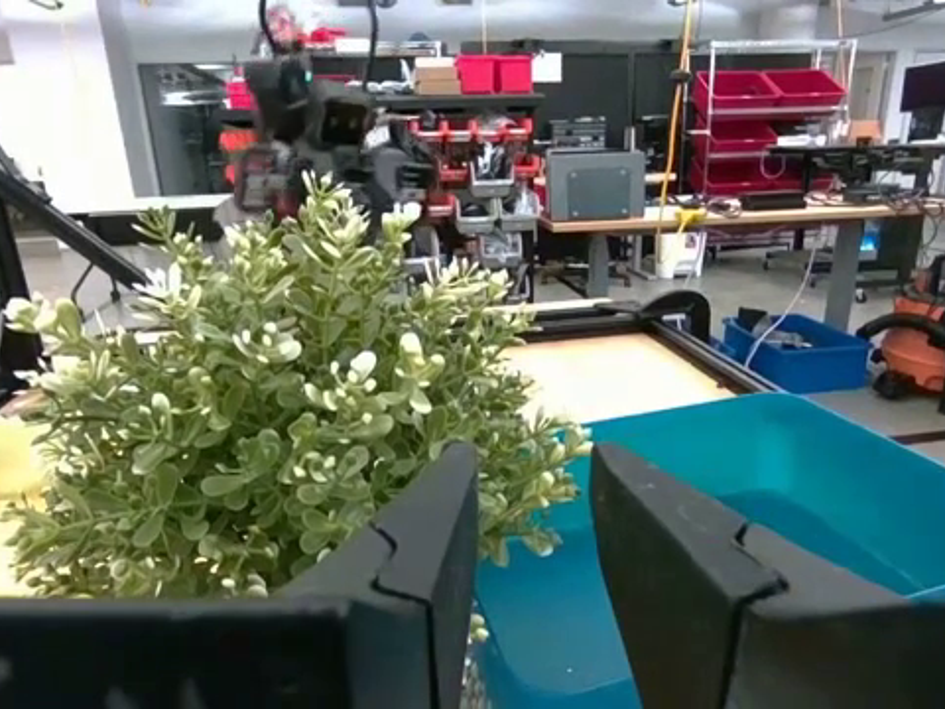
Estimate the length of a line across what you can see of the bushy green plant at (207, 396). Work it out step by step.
Real size ≈ 13.7 cm
Endpoints: (32, 420), (502, 358)
Size in the image = sqrt((502 - 32)^2 + (420 - 358)^2) = 474 px
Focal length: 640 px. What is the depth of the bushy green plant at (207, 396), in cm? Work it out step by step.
Distance from the camera = focal length * real size / size in the image = 640 * 13.7 / 474 = 18.5 cm
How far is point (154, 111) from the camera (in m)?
4.18
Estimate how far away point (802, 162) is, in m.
2.90
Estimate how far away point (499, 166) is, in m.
2.08
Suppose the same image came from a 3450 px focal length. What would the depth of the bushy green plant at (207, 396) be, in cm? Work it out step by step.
Distance from the camera = focal length * real size / size in the image = 3450 * 13.7 / 474 = 99.7 cm
